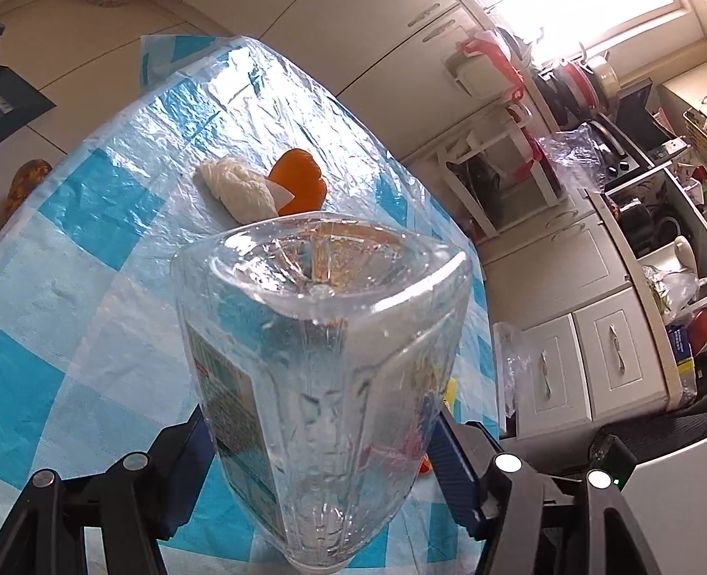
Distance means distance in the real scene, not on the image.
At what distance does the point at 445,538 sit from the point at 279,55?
1.764ft

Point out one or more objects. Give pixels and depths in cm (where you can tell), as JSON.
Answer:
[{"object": "peel", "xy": [298, 180], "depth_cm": 23.3}, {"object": "tissue", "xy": [238, 188], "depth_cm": 20.4}, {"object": "blue checked table", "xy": [15, 366]}, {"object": "clear plastic bottle", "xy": [321, 366]}]

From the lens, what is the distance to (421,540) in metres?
0.216

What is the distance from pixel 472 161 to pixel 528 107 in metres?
0.326

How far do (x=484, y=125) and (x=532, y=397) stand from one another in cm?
89.1

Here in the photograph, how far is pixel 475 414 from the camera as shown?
0.357 metres

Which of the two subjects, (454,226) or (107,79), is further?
(107,79)

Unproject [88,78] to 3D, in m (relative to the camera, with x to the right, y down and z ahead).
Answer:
(-0.649, -0.553, 0.552)

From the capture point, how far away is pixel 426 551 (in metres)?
0.215

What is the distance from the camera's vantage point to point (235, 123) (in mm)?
243

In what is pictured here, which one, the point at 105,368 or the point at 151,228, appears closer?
the point at 105,368

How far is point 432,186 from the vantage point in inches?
46.06

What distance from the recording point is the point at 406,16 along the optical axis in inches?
34.33

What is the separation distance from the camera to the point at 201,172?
0.657 feet

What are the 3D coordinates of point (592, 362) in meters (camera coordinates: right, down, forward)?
(0.646, 0.186, 0.742)

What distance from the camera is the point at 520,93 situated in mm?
937

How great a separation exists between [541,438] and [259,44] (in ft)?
3.316

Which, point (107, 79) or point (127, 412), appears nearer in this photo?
point (127, 412)
